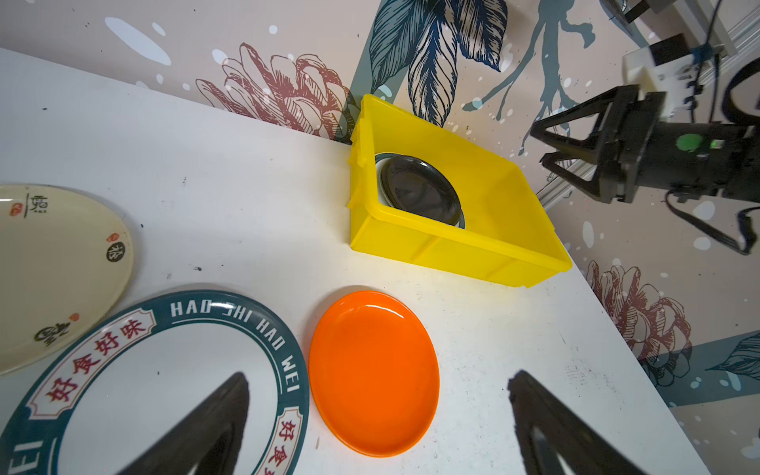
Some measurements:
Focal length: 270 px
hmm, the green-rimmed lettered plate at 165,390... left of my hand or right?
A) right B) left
B)
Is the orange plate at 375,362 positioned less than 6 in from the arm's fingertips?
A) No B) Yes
A)
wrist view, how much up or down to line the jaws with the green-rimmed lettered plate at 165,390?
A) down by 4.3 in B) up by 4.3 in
A)
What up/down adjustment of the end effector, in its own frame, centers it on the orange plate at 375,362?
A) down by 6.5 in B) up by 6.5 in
A)
